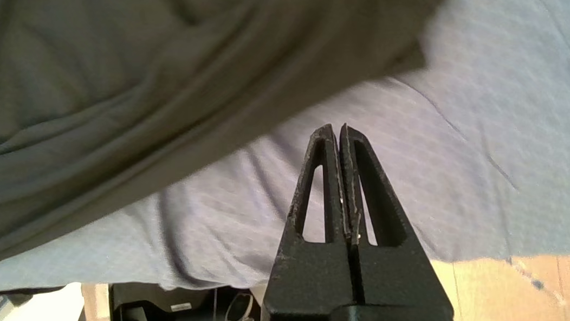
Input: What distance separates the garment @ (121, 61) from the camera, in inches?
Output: about 8 in
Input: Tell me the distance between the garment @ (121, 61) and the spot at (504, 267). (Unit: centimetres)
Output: about 80 cm
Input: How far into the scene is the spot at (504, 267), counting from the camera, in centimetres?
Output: about 71 cm
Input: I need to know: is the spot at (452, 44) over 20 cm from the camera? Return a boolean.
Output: false
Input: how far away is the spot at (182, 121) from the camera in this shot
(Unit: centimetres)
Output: about 20 cm
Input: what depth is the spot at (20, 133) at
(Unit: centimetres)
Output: about 23 cm
